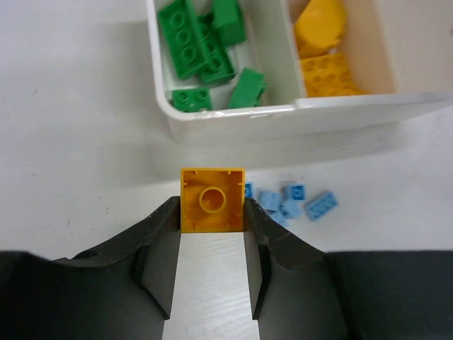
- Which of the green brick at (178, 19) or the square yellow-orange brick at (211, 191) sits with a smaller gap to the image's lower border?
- The square yellow-orange brick
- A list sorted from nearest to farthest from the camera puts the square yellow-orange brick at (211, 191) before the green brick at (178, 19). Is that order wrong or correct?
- Correct
